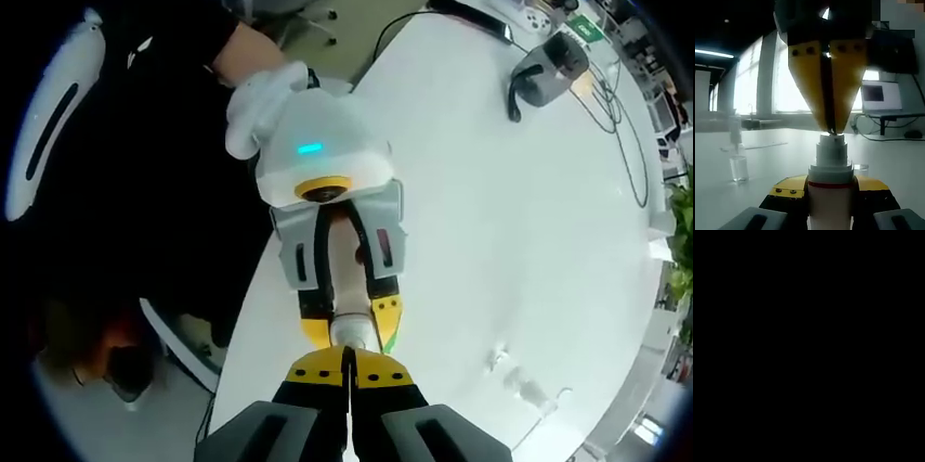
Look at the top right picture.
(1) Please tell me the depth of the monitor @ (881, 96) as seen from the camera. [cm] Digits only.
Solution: 94.1
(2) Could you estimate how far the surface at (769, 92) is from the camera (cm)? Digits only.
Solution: 249.0
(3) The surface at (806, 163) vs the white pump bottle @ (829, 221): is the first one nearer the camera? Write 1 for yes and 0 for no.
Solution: 0
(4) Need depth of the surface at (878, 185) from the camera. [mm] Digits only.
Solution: 81
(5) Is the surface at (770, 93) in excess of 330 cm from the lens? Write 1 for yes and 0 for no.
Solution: 0
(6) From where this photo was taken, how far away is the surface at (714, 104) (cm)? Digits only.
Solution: 455.5
